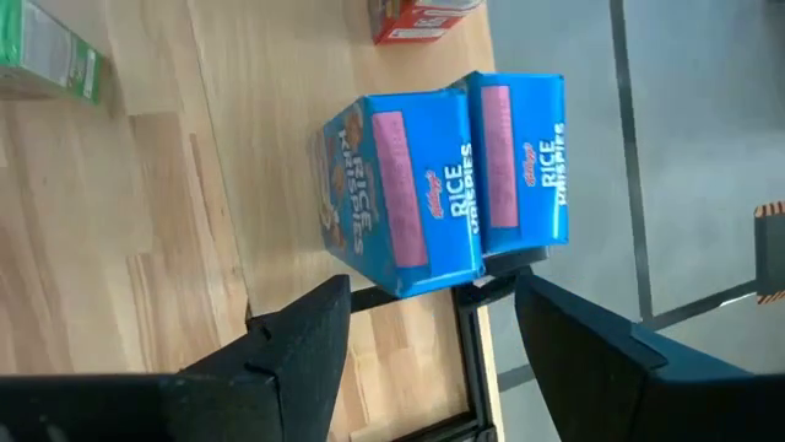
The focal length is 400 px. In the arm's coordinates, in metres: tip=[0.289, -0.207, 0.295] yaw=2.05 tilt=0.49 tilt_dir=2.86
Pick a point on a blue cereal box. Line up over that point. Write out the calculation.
Blue cereal box: at (399, 215)
Spot straight below the gripper: (398, 273)
Offset right in the image ≈ 0.000 m
Offset up in the image ≈ 0.020 m
Image right, in the arm's axes = (cos(yaw), sin(yaw)) = (cos(2.05), sin(2.05)) = (-0.461, 0.887)
Image up, in the arm's axes = (-sin(yaw), cos(yaw)) = (-0.887, -0.461)
Move = offset right × image right + offset up × image up = 0.000 × (-0.461, 0.887) + 0.020 × (-0.887, -0.461) = (-0.018, -0.009) m
New position = tip + move = (0.289, -0.207) + (-0.018, -0.009) = (0.271, -0.216) m
Length of the move = √((-0.018)² + (-0.009)²) = 0.02012 m
Lined up before the move (within 0.02 m)? 0.02012 ≥ 0.02, so no
